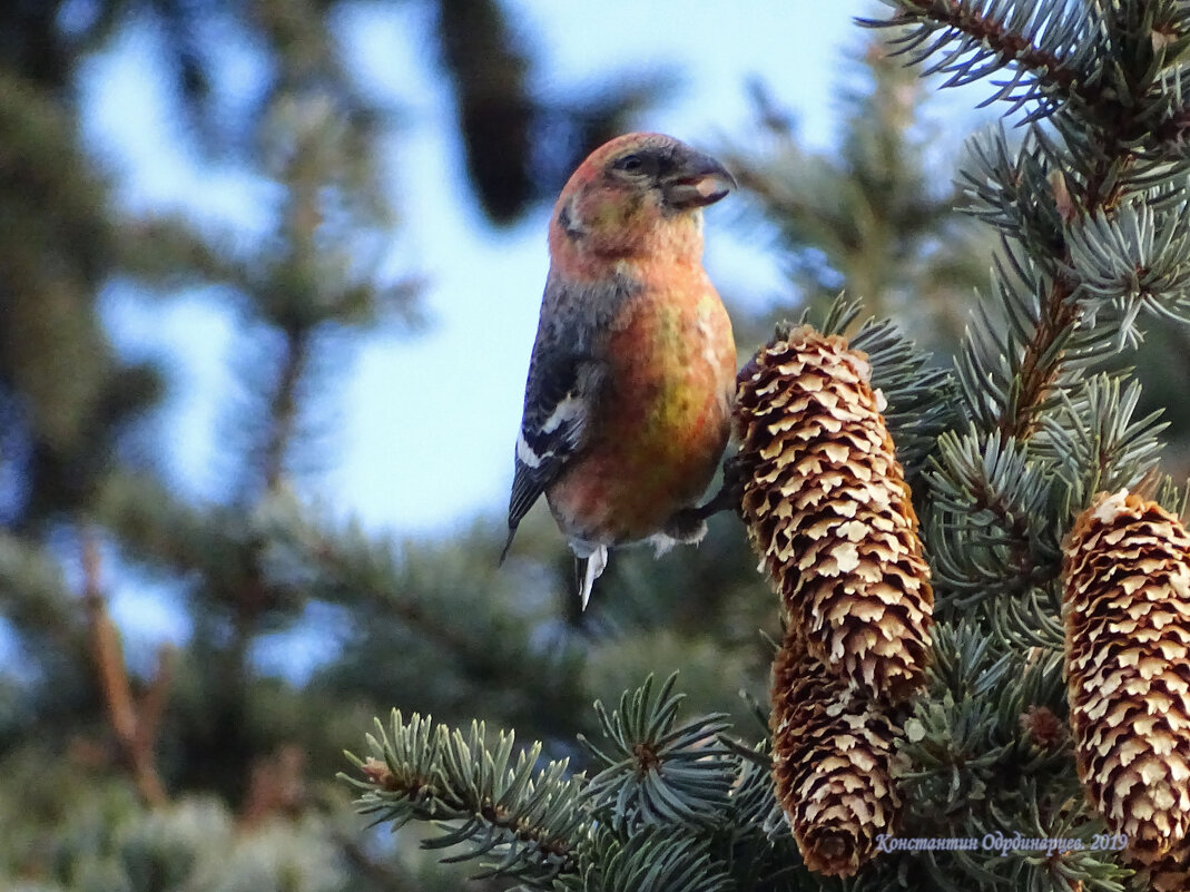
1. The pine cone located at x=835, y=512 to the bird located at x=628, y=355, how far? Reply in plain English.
Measured in 3D, the distance from the pine cone located at x=835, y=512 to the bird located at x=628, y=355 is 17.9 centimeters.
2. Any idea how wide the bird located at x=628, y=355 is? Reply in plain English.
The width of the bird located at x=628, y=355 is 6.2 centimeters.
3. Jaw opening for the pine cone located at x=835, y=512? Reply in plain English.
The physical width of the pine cone located at x=835, y=512 comes out to 3.7 centimeters.
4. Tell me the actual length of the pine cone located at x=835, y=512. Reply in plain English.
The longest side of the pine cone located at x=835, y=512 is approximately 8.5 centimeters.
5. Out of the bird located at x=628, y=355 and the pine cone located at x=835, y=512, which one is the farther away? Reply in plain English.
When the bird located at x=628, y=355 and the pine cone located at x=835, y=512 are compared by camera distance, the farther is the bird.
